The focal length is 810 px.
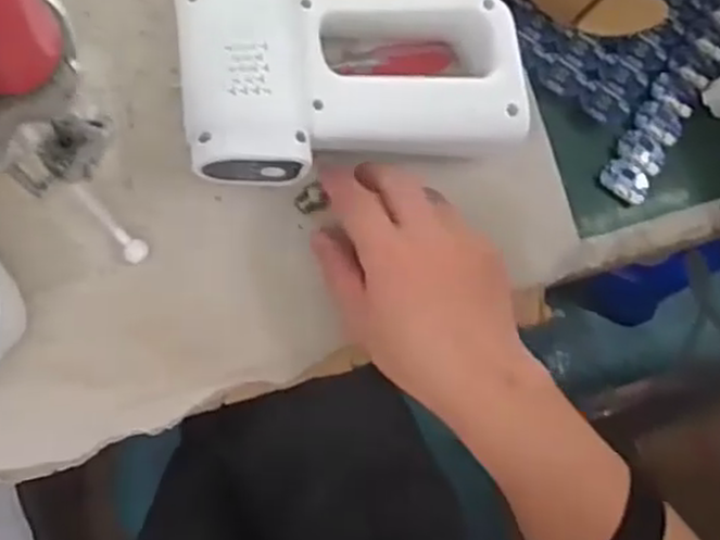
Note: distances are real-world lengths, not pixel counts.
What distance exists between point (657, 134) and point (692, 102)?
3.0cm

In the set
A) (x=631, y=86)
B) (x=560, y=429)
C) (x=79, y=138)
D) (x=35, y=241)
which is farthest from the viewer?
(x=631, y=86)

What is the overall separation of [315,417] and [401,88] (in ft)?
0.864

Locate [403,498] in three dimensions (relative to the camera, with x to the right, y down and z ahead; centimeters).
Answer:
(3.0, 16.3, 59.3)

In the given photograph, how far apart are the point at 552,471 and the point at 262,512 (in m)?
0.258

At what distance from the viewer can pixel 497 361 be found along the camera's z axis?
40.5 cm

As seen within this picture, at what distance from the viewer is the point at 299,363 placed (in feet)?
1.513

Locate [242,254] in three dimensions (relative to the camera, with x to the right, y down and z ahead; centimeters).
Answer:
(-6.8, -0.9, 45.9)

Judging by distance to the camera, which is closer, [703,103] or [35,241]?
[35,241]

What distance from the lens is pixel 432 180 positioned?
479mm

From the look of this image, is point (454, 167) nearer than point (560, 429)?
No

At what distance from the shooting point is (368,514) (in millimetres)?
590

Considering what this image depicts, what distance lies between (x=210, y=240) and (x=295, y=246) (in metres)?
0.049

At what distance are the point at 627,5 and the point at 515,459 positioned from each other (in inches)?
10.90

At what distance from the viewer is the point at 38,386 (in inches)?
17.04

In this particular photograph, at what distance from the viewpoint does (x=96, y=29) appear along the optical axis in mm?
462

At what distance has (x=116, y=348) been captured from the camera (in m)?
0.444

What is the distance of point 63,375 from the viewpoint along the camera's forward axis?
1.427 ft

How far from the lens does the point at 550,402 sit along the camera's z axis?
40.4 cm

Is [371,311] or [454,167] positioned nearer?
[371,311]

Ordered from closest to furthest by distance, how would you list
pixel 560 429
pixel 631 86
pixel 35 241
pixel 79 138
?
1. pixel 79 138
2. pixel 560 429
3. pixel 35 241
4. pixel 631 86

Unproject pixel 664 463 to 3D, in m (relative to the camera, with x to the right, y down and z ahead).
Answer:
(0.252, 0.161, 0.706)

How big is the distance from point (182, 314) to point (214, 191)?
0.073m
